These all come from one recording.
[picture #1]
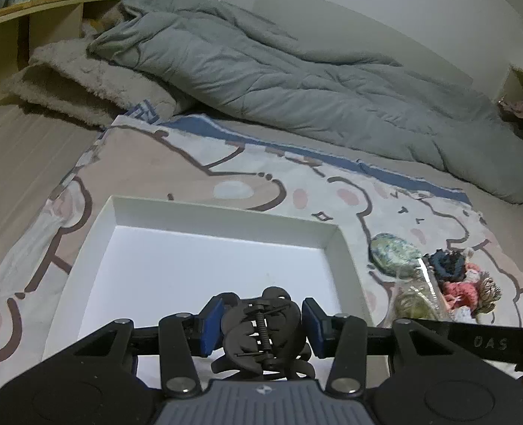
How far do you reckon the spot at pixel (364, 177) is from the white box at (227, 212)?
~34.6cm

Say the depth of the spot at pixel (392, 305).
~34.8cm

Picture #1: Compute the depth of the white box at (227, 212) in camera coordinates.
~35.4cm

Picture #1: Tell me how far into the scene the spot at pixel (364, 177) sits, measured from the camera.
~56.6cm

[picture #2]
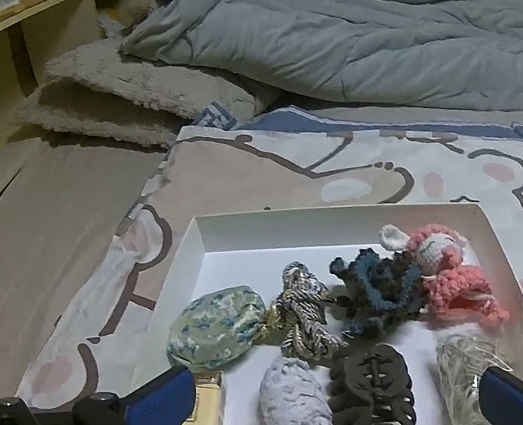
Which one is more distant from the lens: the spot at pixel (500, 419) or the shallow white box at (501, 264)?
the shallow white box at (501, 264)

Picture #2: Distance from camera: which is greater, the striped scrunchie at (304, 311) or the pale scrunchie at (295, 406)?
the striped scrunchie

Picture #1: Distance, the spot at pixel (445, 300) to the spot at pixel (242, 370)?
~40.5cm

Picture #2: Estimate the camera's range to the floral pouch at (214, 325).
~35.7cm

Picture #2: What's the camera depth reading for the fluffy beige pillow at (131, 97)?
~71.1cm

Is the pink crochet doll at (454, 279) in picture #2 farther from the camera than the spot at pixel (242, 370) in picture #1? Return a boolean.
true

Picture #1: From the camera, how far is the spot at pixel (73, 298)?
~22.4cm

